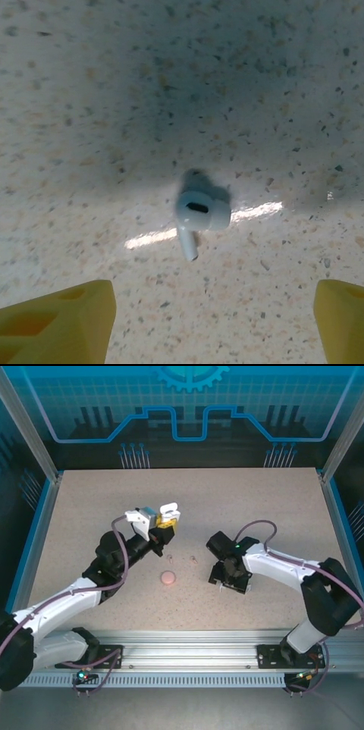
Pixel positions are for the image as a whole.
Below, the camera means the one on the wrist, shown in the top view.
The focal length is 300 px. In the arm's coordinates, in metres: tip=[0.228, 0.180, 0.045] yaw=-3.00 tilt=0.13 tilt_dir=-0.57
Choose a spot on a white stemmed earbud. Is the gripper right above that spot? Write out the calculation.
White stemmed earbud: pixel (202, 213)
Spot straight below the gripper: (222, 234)
Error right in the image ≈ -0.007 m
Error up in the image ≈ 0.016 m
Image right, in the arm's axes = (cos(yaw), sin(yaw)) = (cos(-3.00), sin(-3.00)) = (-0.990, -0.141)
Image up, in the arm's axes = (-sin(yaw), cos(yaw)) = (0.141, -0.990)
Move = error right × image right + error up × image up = -0.007 × (-0.990, -0.141) + 0.016 × (0.141, -0.990) = (0.009, -0.015) m
Goal = tip + move = (0.228, 0.180) + (0.009, -0.015) = (0.237, 0.165) m
Distance to move = √(0.009² + (-0.015)²) = 0.017 m
Lined up (within 0.02 m)? 0.017 < 0.02, so yes
